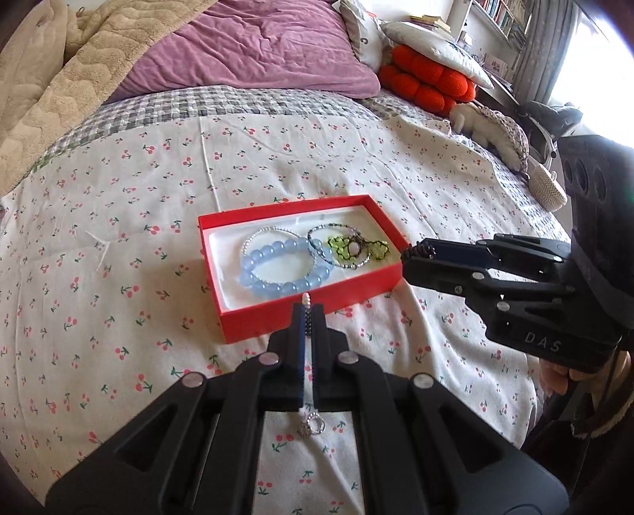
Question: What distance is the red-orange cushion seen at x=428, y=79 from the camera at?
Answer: 64.5 cm

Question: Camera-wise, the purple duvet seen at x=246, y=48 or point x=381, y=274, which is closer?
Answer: point x=381, y=274

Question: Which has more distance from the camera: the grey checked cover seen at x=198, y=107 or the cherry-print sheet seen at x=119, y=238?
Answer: the grey checked cover

